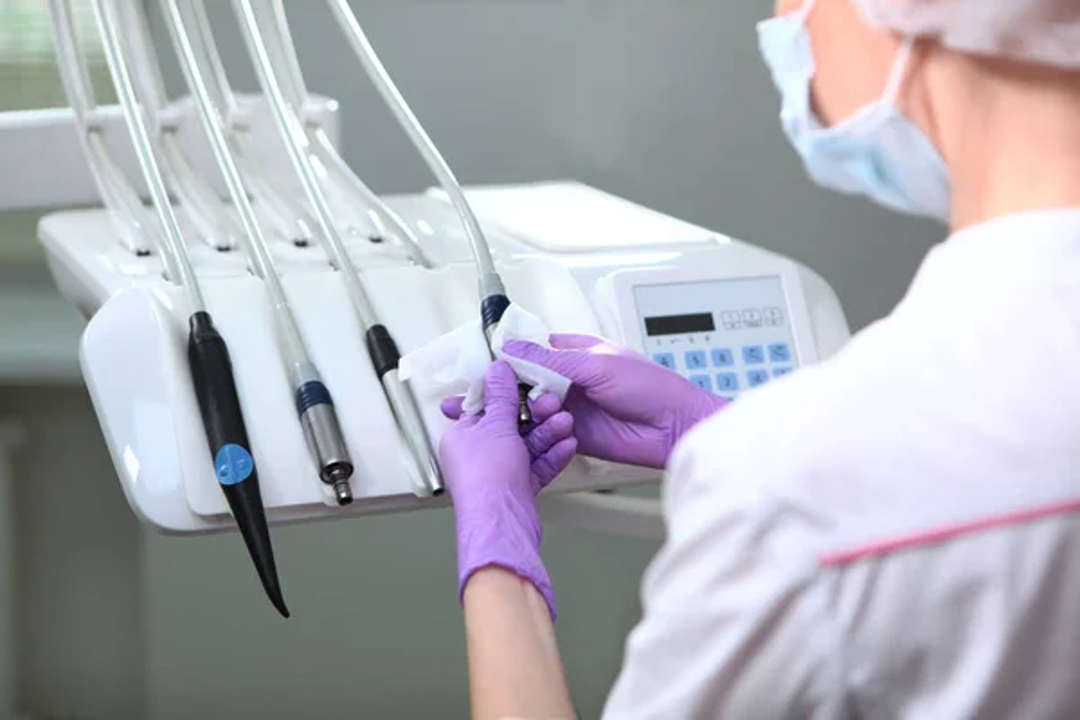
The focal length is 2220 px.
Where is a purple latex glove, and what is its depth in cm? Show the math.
Position in the image: (503, 479)
Opposite edges: (501, 566), (506, 364)
Apparent size = sqrt((506 - 501)**2 + (566 - 364)**2) = 202 px
Physical size ~ 13.5 cm
Distance = focal length * physical size / apparent size = 2220 * 13.5 / 202 = 148.4 cm
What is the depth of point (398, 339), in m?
1.577
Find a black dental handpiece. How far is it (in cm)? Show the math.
Position in the image: (231, 445)
Opposite edges: (198, 312), (281, 614)
Apparent size = sqrt((281 - 198)**2 + (614 - 312)**2) = 313 px
Physical size ~ 20.7 cm
Distance = focal length * physical size / apparent size = 2220 * 20.7 / 313 = 146.8 cm
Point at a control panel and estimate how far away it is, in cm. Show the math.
Position in the image: (719, 332)
Opposite edges: (638, 315), (794, 346)
Apparent size = sqrt((794 - 638)**2 + (346 - 315)**2) = 159 px
Physical size ~ 11.9 cm
Distance = focal length * physical size / apparent size = 2220 * 11.9 / 159 = 166.2 cm
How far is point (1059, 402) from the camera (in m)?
1.118
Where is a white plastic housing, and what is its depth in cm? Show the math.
Position in the image: (337, 346)
Opposite edges: (89, 384), (823, 281)
Apparent size = sqrt((823 - 89)**2 + (384 - 281)**2) = 741 px
Physical size ~ 52.9 cm
Distance = focal length * physical size / apparent size = 2220 * 52.9 / 741 = 158.5 cm
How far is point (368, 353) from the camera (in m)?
1.552
